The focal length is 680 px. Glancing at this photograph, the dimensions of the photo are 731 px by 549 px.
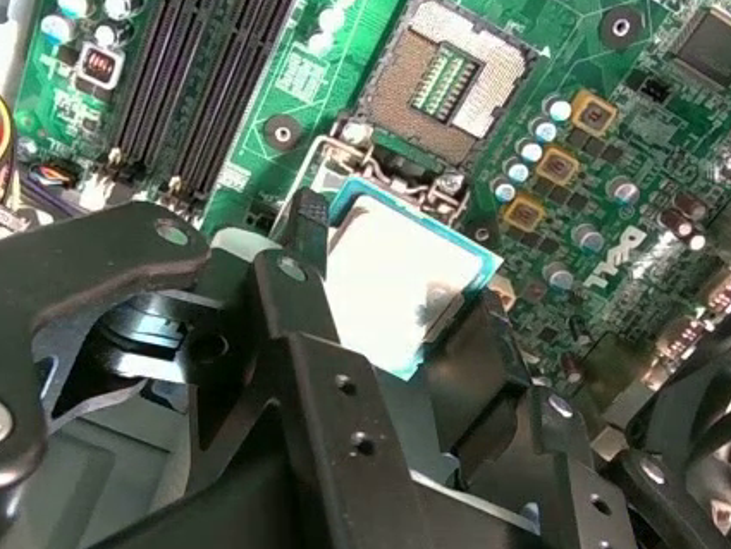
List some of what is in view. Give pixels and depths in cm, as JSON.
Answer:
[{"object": "open socket", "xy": [451, 78], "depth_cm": 21.2}, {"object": "cpu", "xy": [405, 279], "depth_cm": 14.7}]

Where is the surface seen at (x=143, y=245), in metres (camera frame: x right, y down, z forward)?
(-0.033, -0.004, 0.100)

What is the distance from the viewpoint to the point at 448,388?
0.145 metres

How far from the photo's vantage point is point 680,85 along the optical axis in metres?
0.214

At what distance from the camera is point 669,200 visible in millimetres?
230

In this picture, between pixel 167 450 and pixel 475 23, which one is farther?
pixel 167 450

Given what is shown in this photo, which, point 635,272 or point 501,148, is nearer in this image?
point 501,148

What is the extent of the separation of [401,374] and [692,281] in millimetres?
140

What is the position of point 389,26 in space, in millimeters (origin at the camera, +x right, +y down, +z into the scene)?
(7, -73, 207)

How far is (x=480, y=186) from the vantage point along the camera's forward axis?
0.228 meters

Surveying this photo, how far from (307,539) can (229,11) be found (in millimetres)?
171

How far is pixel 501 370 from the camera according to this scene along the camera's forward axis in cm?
13.0

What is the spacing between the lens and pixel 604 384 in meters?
0.245

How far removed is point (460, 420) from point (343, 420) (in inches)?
2.38

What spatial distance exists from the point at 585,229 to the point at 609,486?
142 mm

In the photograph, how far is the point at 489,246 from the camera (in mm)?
239

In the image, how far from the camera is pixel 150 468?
28.9 cm
